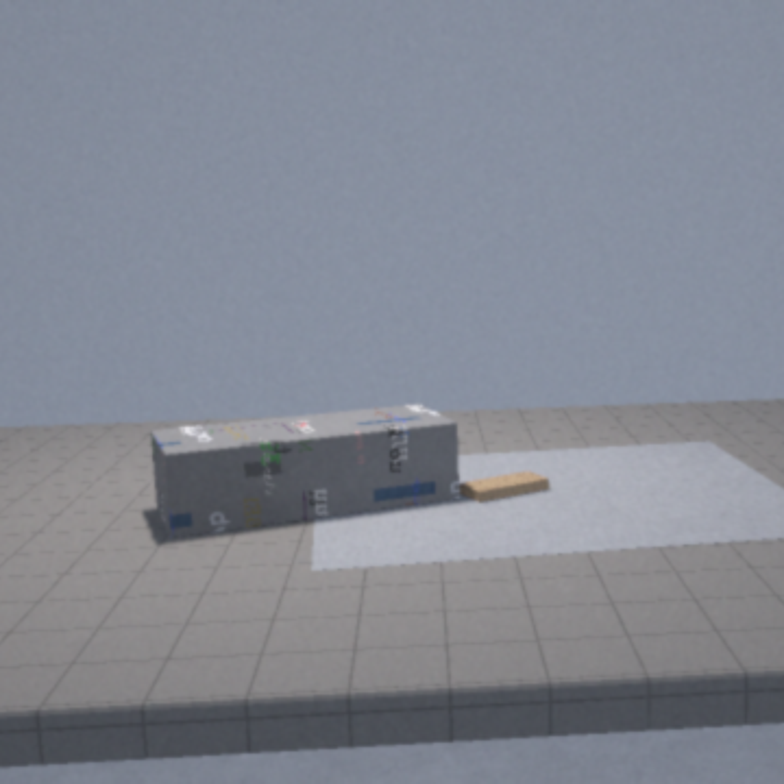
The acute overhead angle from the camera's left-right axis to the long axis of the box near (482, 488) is 26°.
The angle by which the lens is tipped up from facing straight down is 80°.
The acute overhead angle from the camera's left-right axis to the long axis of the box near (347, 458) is 18°.
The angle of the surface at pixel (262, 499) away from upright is 0°.
